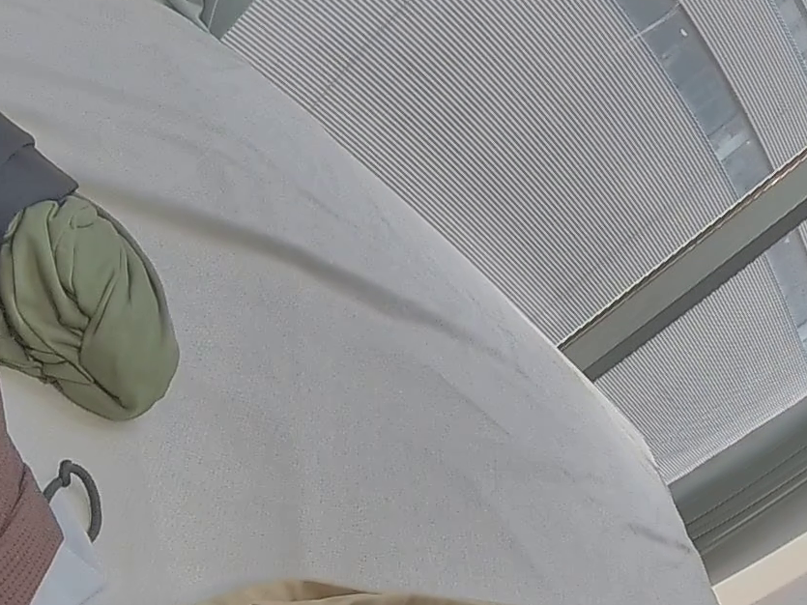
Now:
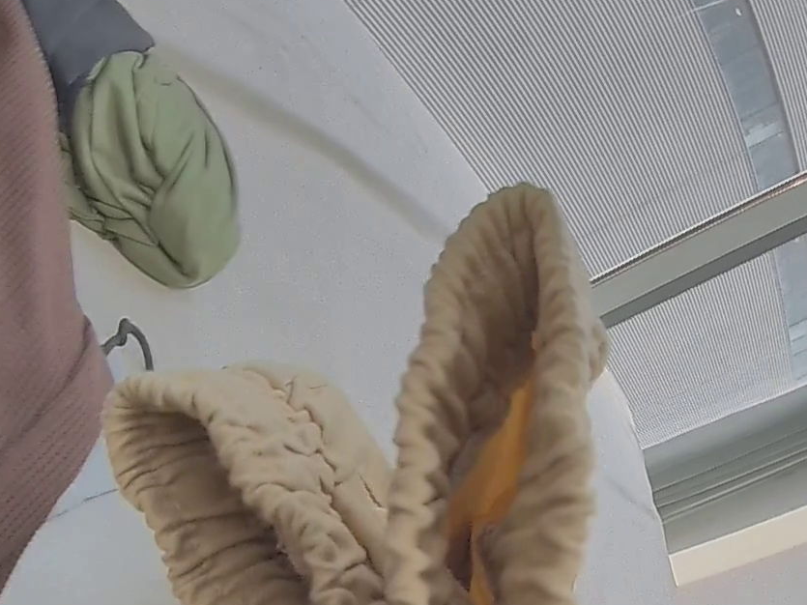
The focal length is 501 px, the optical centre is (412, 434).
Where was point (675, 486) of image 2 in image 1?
[709, 514]
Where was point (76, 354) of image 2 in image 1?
[10, 506]
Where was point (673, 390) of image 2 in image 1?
[691, 416]
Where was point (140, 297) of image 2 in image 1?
[83, 434]
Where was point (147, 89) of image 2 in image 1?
[63, 235]
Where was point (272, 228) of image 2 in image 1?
[220, 341]
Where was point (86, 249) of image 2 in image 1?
[26, 397]
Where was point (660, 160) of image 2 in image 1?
[633, 191]
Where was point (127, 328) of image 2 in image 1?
[69, 468]
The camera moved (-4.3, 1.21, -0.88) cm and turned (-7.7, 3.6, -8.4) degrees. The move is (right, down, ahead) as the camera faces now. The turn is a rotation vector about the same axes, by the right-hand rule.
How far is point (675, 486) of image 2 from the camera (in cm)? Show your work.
Same point in image 1: (709, 514)
Lens distortion: too large to triangulate
Depth: about 187.5 cm
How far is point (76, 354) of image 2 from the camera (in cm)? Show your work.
Same point in image 1: (10, 506)
Lens distortion: too large to triangulate
Depth: about 15.5 cm
